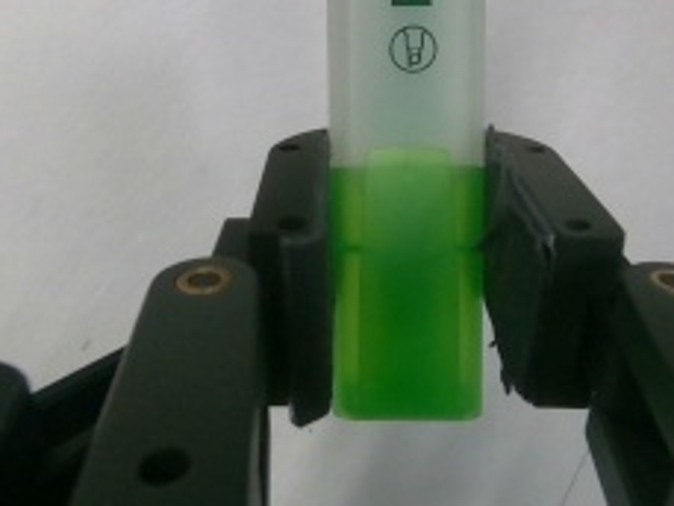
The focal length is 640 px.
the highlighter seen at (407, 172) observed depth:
3.5 inches
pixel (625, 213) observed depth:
6.5 inches
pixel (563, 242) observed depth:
3.0 inches
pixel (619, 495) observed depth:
3.0 inches
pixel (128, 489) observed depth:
2.1 inches
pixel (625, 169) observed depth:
6.7 inches
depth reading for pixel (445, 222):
3.6 inches
